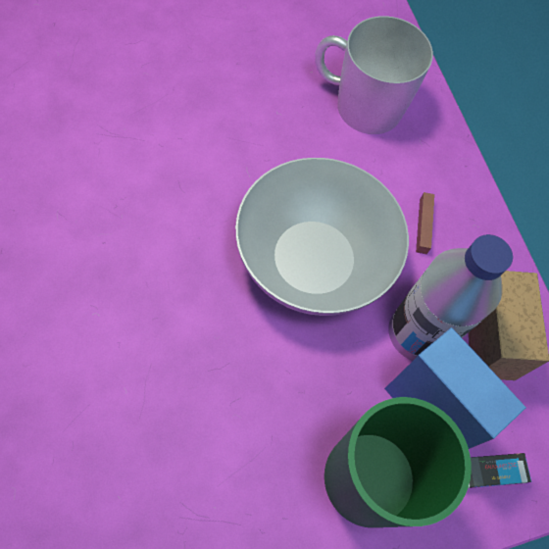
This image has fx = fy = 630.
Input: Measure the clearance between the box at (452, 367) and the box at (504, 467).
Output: 0.7 centimeters.
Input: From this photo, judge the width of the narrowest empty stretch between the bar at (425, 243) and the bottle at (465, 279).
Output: 5.4 centimeters.
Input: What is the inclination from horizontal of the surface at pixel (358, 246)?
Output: 37°.
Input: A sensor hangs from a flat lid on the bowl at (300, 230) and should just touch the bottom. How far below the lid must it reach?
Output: 5.4 centimeters.
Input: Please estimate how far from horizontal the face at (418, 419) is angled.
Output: 89°.
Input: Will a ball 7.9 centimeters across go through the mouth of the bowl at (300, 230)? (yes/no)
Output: Yes.
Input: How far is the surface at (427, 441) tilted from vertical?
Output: 1°.
